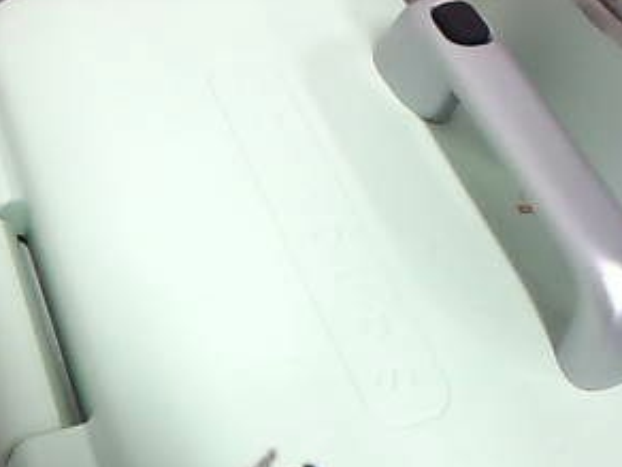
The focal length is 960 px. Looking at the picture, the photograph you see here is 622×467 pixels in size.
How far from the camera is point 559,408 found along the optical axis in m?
0.279

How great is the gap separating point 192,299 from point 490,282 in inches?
3.67

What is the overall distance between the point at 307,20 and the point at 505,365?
6.05 inches

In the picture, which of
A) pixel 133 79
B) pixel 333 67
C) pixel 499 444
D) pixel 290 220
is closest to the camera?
pixel 499 444

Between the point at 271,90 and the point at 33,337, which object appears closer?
the point at 33,337

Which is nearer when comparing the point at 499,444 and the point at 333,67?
the point at 499,444

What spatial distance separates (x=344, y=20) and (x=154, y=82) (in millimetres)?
82

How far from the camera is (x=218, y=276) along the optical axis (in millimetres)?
284

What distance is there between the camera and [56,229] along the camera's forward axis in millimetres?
287

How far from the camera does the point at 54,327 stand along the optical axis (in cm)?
28.4

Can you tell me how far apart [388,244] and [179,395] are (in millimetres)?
85

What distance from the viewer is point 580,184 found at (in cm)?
28.5

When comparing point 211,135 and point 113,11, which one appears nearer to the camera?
point 211,135

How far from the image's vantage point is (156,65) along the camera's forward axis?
0.333 meters

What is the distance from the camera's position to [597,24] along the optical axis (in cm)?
31.8

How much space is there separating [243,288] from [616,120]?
140mm

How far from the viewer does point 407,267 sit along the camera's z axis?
0.299 m

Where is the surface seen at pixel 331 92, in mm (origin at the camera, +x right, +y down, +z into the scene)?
(7, -49, 341)

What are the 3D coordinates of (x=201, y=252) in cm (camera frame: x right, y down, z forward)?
(-3.3, 0.6, 28.8)

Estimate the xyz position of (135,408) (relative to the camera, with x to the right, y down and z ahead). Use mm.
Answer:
(-47, 47, 254)

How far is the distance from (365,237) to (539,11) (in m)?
0.107

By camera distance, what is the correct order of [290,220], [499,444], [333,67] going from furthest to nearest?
[333,67] → [290,220] → [499,444]

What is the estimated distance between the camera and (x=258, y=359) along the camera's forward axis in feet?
0.881
